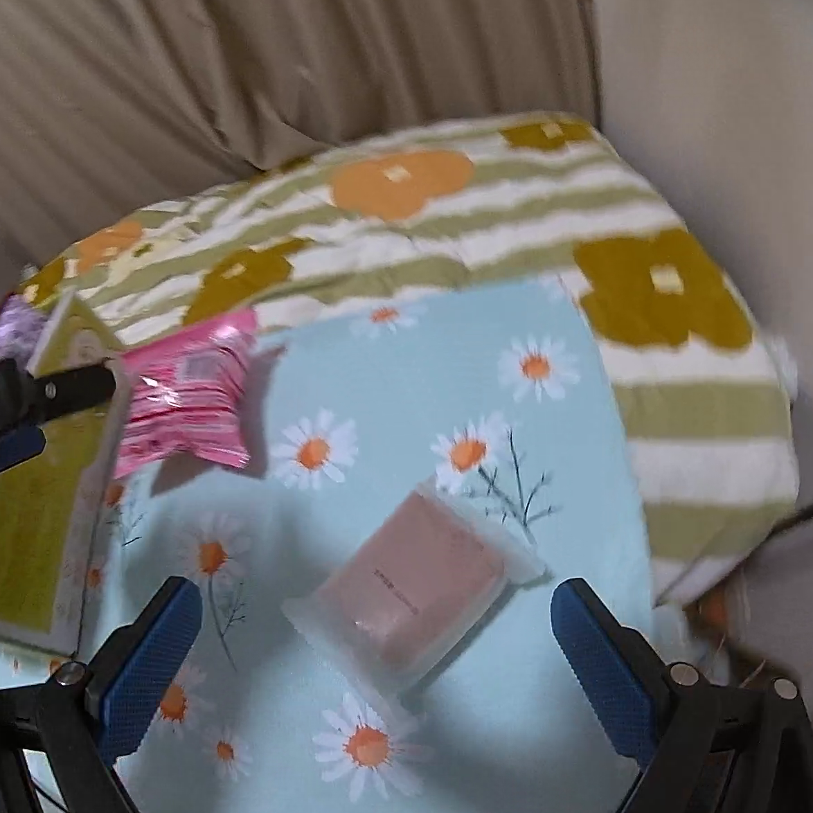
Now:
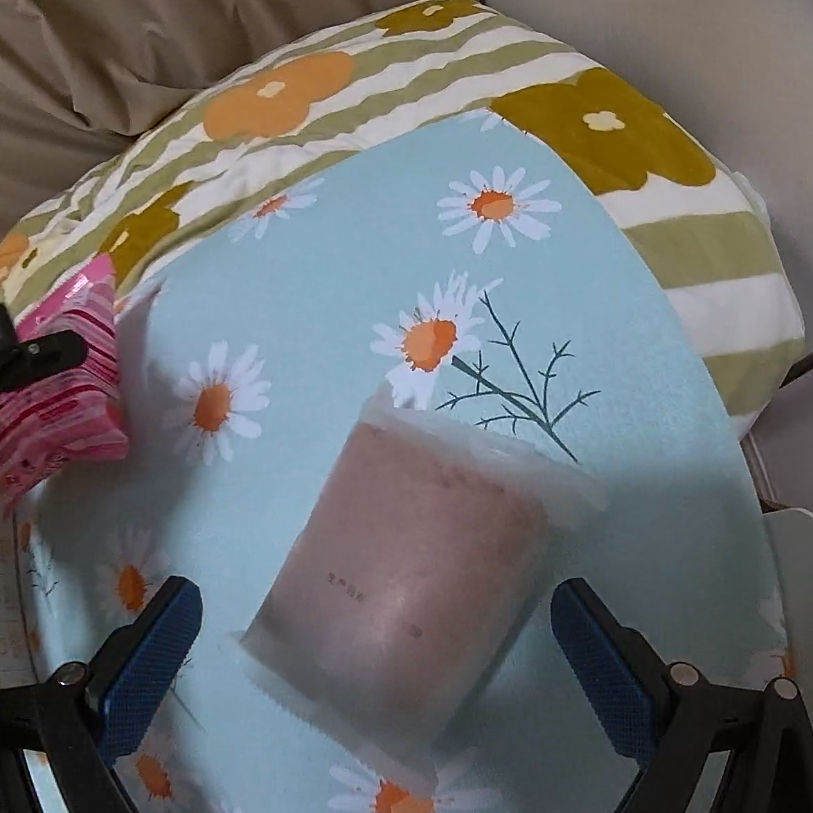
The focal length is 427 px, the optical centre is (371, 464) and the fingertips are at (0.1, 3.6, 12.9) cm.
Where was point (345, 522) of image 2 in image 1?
[391, 544]
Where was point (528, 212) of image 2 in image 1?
[557, 378]
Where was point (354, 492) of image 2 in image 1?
[401, 530]
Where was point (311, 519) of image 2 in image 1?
[369, 539]
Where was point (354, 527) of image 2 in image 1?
[396, 549]
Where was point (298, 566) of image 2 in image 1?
[356, 563]
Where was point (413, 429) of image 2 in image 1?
[443, 503]
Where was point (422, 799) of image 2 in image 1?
[382, 745]
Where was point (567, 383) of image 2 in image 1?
[544, 500]
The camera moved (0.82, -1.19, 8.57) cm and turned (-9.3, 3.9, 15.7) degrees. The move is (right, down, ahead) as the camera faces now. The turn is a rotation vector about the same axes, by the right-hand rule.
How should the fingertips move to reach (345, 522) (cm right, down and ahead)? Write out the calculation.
In image 1: (391, 544)
Lens distortion: small
Corrected for the turn = (391, 544) rotated by (9.3, -3.9, -15.7) degrees = (373, 470)
Shift in y = 470 - 522 = -52 px
Pixels from centre = 470 - 464 = 6 px
Depth = (focal length · move down - pixels from centre · move ahead) / shift = (427 · (-1.19) - 6 · 8.57) / (-52) = (-508.13 - 51.42) / (-52) = -559.55 / (-52) = 10.8 cm
Right of the camera = (x - centre x) · depth / focal length = (345 - 371) · 10.8 / 427 = -0.7 cm
Down from the camera = (y - centre y) · depth / focal length = (522 - 464) · 10.8 / 427 = 1.5 cm
Offset = (right, down, depth) - fingertips = (-0.7, 1.5, 10.8) - (0.1, 3.6, 12.9) = (-0.8, -2.1, -2.1) cm
Between the fingers? no
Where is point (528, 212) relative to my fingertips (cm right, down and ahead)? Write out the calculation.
In image 1: (557, 378)
Lens distortion: too large to triangulate
Depth by eye ≈ 14.5 cm
Right of the camera ≈ 6.5 cm
Down from the camera ≈ -10.4 cm
Offset = (right, down, depth) - fingertips = (6.5, -10.4, 14.5) - (0.1, 3.6, 12.9) = (6.4, -14.0, 1.6) cm
Between the fingers? no
